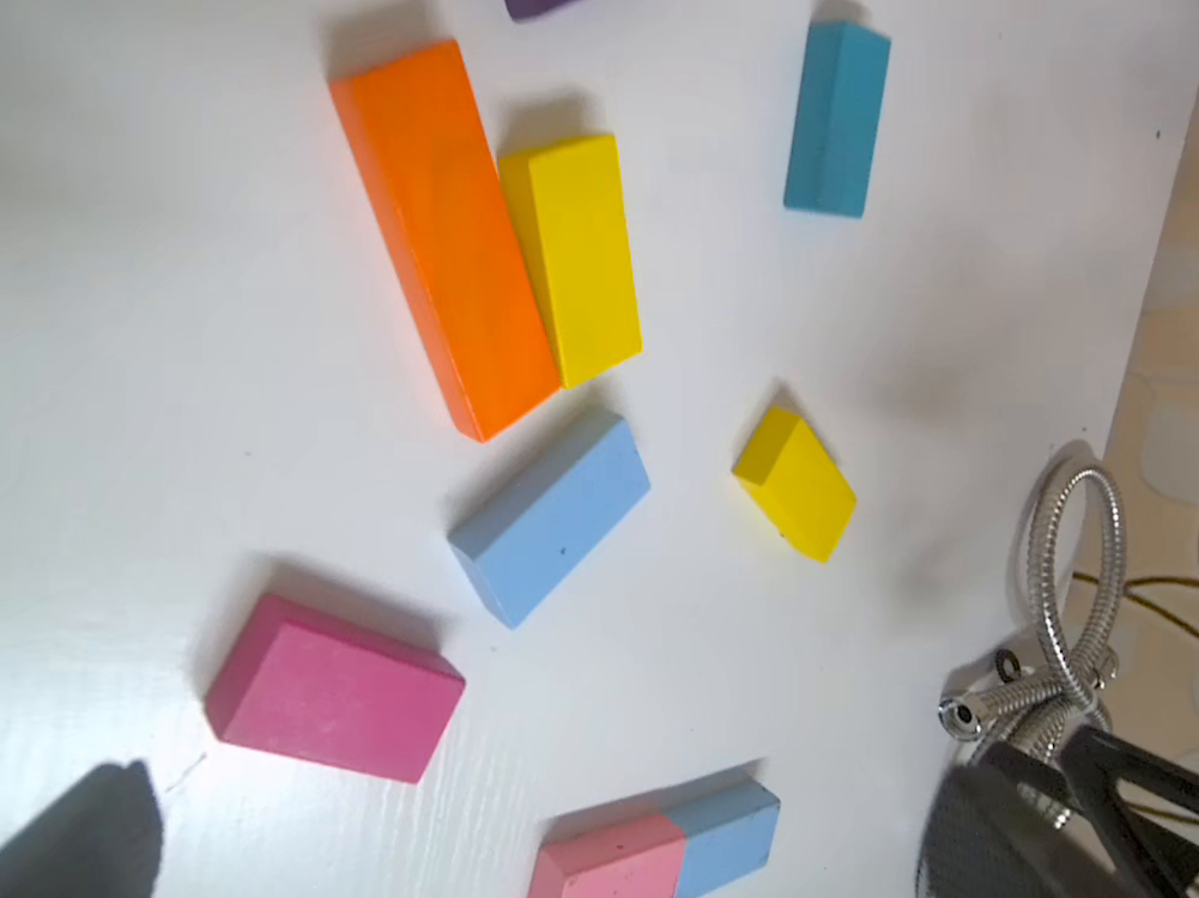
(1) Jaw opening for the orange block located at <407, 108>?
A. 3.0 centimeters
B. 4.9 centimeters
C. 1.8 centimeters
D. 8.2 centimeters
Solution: A. 3.0 centimeters
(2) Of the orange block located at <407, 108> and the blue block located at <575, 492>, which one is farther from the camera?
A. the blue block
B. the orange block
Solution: A. the blue block
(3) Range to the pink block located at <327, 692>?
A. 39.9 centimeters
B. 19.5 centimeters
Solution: B. 19.5 centimeters
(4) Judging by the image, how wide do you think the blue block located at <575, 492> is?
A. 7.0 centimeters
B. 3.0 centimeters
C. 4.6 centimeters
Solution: B. 3.0 centimeters
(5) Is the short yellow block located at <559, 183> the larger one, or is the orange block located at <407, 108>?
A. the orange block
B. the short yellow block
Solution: A. the orange block
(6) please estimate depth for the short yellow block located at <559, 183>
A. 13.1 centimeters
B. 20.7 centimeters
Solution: B. 20.7 centimeters
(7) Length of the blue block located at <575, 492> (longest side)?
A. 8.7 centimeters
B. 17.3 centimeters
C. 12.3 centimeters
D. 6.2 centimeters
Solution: D. 6.2 centimeters
